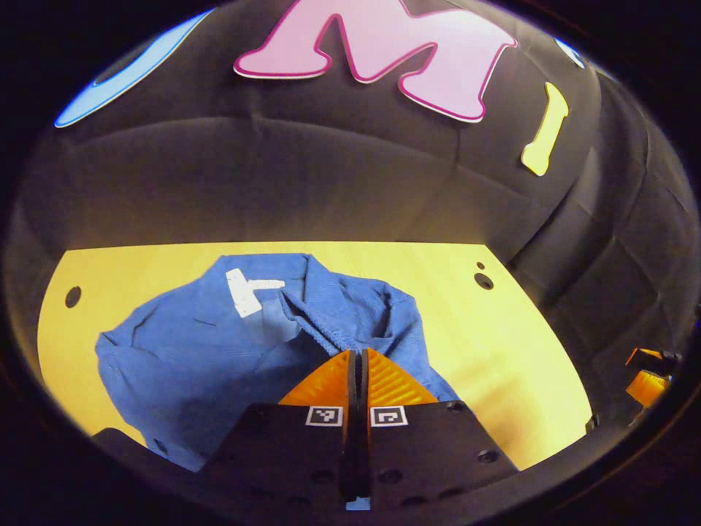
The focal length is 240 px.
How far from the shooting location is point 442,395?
0.744 ft

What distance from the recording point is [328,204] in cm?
36.3

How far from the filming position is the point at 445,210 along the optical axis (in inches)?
16.73

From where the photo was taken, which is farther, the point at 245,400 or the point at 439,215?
the point at 439,215

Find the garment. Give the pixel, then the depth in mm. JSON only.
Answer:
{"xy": [196, 358], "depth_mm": 226}

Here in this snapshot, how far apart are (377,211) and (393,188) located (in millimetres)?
60

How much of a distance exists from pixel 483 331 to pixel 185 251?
1.885 ft

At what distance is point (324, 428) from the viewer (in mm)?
62

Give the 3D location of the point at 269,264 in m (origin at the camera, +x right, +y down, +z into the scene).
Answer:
(-0.134, 0.002, 0.371)

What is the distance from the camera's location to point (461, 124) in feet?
0.877

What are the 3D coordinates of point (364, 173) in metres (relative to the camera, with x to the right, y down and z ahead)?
(0.019, -0.151, 0.323)

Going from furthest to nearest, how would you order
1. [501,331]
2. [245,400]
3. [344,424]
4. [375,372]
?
1. [501,331]
2. [245,400]
3. [375,372]
4. [344,424]

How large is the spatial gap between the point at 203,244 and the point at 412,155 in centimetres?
39.4

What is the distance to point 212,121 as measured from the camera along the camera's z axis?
203mm

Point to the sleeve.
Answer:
[316, 325]

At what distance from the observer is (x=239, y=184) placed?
0.947 ft

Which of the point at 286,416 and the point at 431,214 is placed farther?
the point at 431,214

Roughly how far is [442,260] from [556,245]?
454 mm

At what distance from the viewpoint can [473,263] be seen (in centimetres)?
55.1
